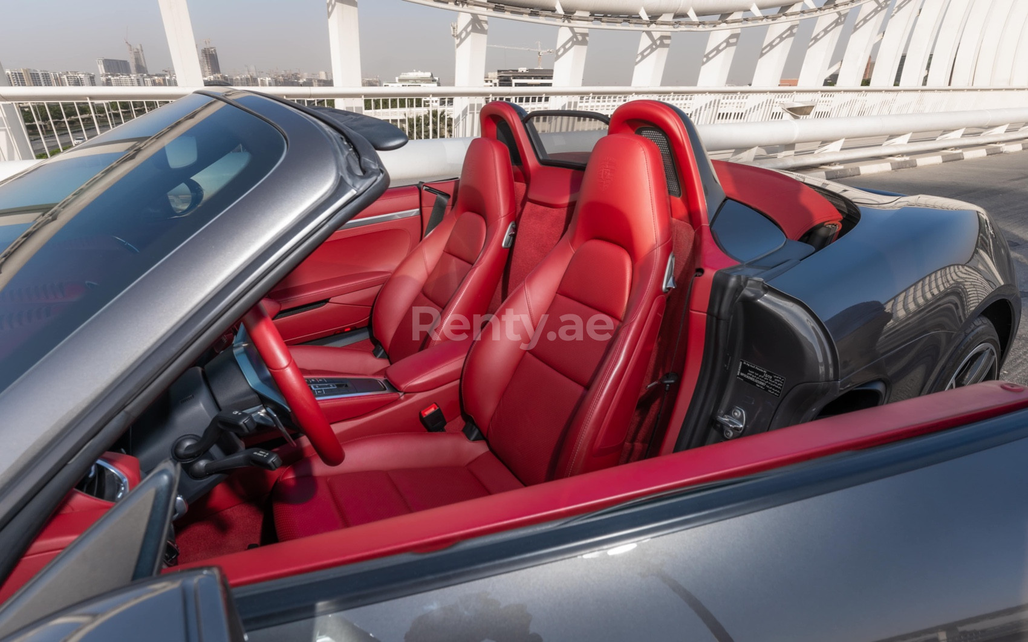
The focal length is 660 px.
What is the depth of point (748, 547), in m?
0.662
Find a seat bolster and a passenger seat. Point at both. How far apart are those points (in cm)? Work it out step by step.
Seat bolster: pixel (618, 377), depth ≈ 116.7 cm
Passenger seat: pixel (436, 274), depth ≈ 190.3 cm
Offset across the image ≈ 46.7 cm
Depth offset = 190.3 - 116.7 = 73.6 cm
Straight-line distance = √(offset across the image² + depth offset²) = √(46.7² + 73.6²) = 87.2 cm
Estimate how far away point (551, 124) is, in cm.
187.5
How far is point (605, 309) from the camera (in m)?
1.279
